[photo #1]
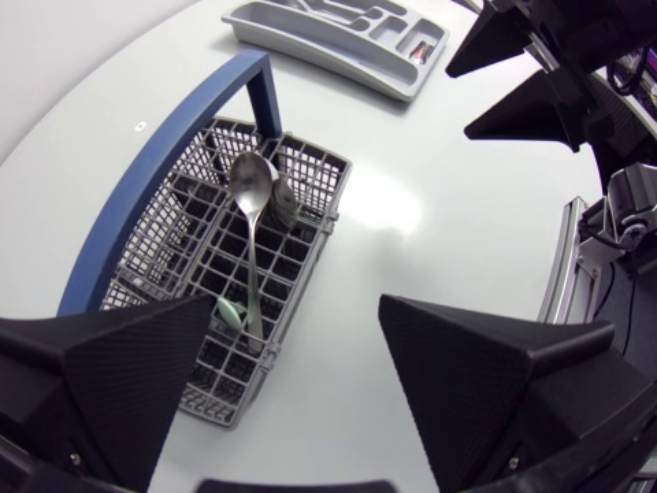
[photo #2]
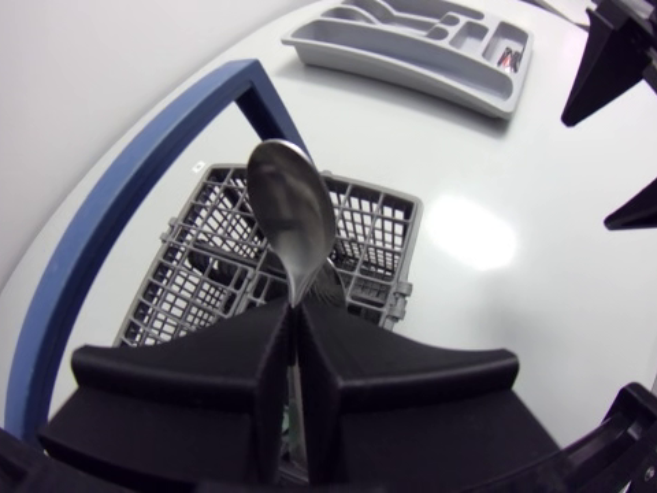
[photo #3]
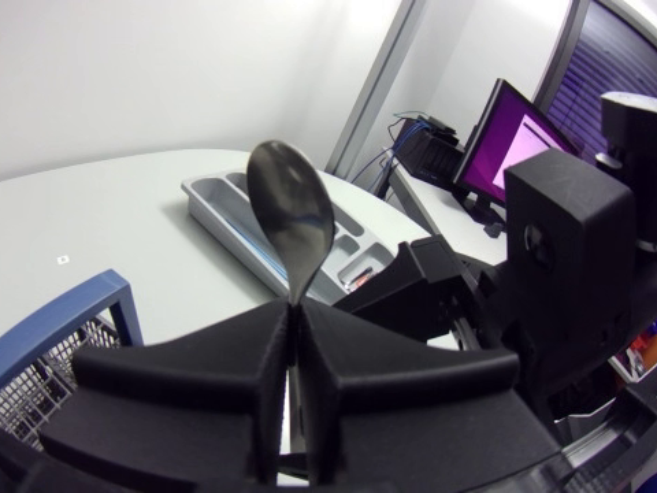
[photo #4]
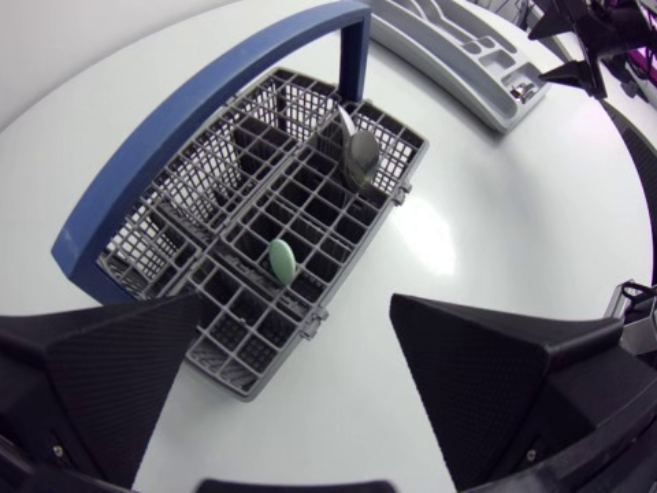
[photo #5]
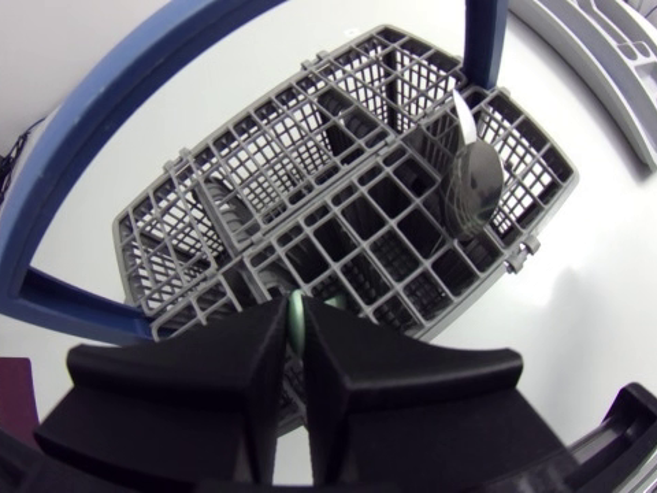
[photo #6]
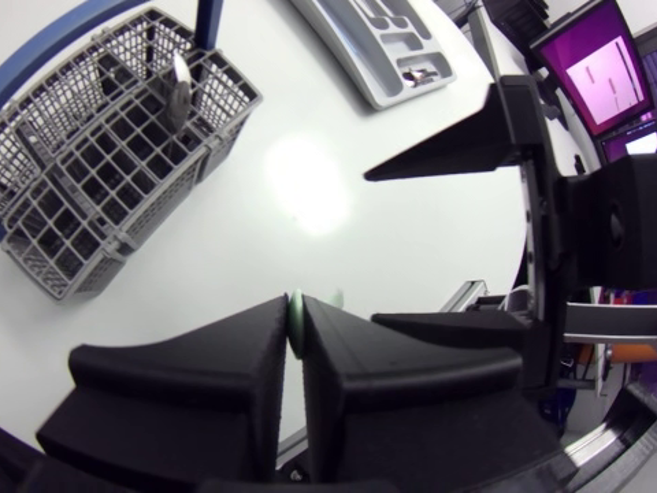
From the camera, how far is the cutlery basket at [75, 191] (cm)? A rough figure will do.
The camera is 15 cm from the cutlery basket at [75, 191].
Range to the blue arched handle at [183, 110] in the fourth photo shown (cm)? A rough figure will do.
Looks like 9 cm.
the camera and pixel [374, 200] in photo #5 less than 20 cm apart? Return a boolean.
true
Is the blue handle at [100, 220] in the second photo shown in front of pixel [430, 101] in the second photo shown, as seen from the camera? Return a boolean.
true
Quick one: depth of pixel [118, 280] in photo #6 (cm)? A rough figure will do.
I'd say 25 cm.
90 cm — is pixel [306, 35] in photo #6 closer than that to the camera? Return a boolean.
true
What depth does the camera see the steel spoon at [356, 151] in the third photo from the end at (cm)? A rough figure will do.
It's roughly 18 cm from the lens.
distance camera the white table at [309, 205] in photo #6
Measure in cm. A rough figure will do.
36 cm or so.
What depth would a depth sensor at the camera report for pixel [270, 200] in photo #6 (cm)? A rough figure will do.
34 cm from the camera.
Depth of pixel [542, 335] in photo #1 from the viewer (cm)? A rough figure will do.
5 cm or so.
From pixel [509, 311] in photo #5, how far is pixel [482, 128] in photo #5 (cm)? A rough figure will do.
About 15 cm.
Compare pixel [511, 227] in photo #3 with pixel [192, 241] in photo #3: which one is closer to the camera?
Looks like pixel [511, 227] in photo #3.
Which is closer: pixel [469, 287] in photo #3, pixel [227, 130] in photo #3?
Pixel [469, 287] in photo #3 is nearer.
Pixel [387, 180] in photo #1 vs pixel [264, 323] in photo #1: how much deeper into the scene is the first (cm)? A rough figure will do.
It's 18 cm deeper.
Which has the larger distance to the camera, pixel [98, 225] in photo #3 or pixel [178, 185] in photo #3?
Pixel [178, 185] in photo #3 is more distant.
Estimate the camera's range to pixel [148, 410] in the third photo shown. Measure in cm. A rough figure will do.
I'd estimate 4 cm.
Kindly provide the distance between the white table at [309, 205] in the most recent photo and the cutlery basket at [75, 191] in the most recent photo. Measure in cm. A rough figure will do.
It comes to 26 cm.
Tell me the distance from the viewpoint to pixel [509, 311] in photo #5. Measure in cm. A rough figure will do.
Around 21 cm.
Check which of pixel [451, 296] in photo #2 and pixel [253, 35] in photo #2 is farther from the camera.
pixel [253, 35] in photo #2
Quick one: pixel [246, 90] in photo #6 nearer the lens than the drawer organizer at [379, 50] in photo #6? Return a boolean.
true
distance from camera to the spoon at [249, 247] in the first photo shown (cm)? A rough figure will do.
20 cm.
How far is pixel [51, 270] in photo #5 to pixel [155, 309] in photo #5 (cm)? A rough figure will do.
37 cm or so.
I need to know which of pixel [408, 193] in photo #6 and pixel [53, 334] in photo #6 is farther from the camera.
I think pixel [408, 193] in photo #6.
